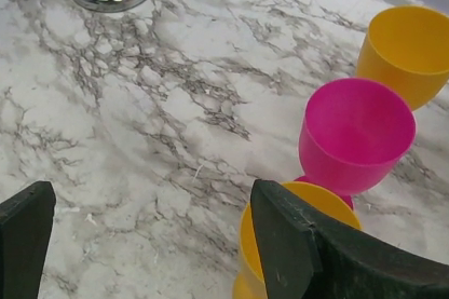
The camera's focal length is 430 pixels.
[request] After exchanging the two side halves of this picture, would the right half contain the yellow cup located at (415, 48)?
[reply] no
[request] Would pulling the yellow cup located at (415, 48) to the right bring it closer to the centre of the photo?
[reply] no
